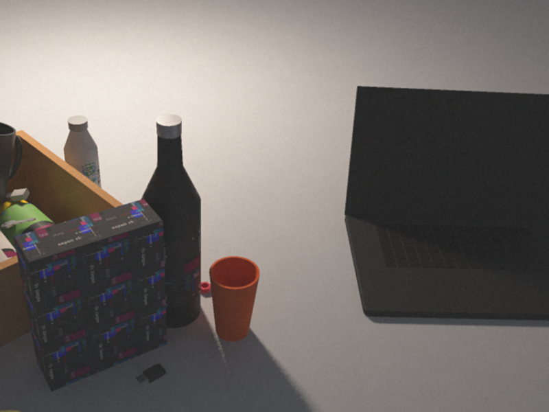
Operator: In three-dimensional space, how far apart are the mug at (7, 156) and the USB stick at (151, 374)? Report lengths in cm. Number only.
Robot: 39
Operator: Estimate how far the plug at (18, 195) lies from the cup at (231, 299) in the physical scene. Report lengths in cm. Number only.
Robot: 38
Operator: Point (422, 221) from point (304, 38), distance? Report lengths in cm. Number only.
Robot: 86
